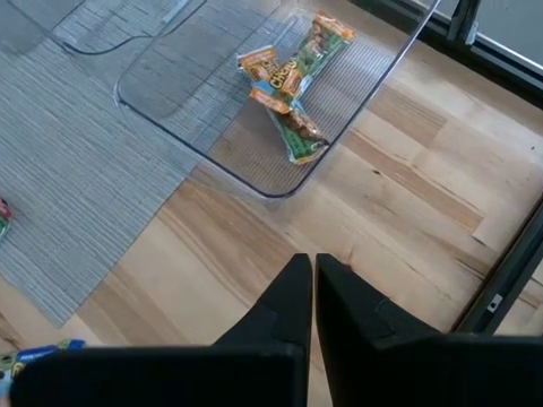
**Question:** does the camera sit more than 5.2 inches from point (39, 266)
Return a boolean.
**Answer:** True

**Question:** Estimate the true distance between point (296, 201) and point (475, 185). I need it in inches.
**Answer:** 6.2 inches

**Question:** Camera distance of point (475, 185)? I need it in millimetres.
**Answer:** Depth: 318 millimetres.

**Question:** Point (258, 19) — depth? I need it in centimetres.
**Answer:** 39.3 centimetres.

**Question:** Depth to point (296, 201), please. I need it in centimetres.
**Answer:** Point (296, 201) sits about 32.9 centimetres away.

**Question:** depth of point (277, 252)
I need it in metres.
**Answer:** It's about 0.316 metres away.

